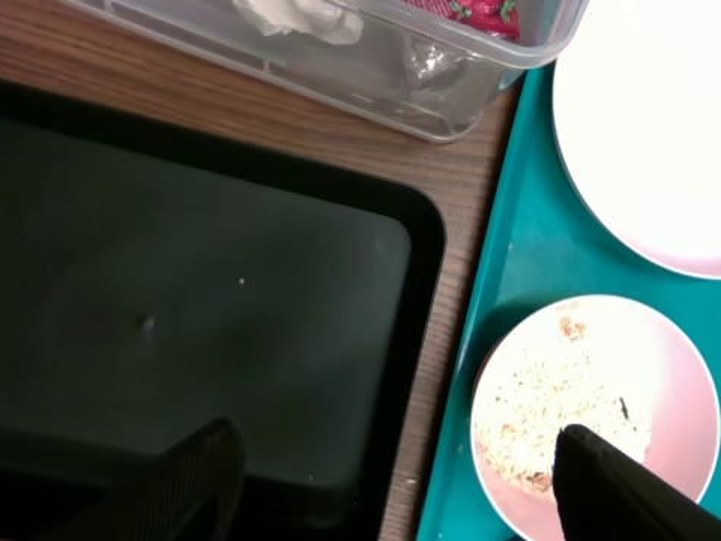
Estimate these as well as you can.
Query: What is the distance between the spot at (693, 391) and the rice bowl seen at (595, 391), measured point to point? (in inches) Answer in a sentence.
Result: The Euclidean distance from the spot at (693, 391) to the rice bowl seen at (595, 391) measures 1.8 inches.
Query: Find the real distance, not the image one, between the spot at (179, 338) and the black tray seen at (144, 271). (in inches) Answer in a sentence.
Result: Going straight from the spot at (179, 338) to the black tray seen at (144, 271) covers 1.5 inches.
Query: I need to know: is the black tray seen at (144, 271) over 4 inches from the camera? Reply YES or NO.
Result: YES
